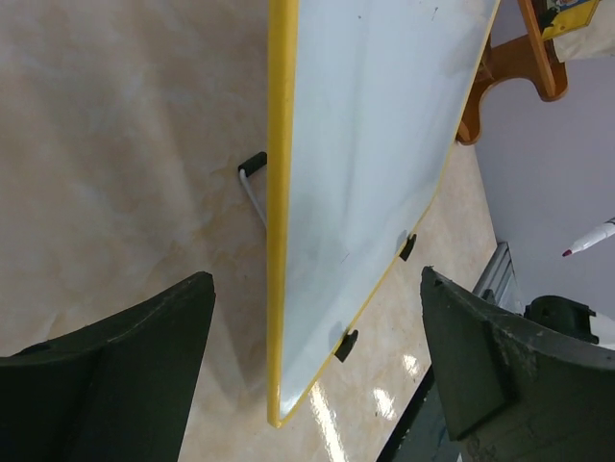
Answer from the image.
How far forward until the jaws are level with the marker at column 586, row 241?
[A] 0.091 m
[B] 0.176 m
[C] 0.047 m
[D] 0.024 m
[A] 0.091 m
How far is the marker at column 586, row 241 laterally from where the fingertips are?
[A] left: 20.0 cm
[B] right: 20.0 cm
[B] right: 20.0 cm
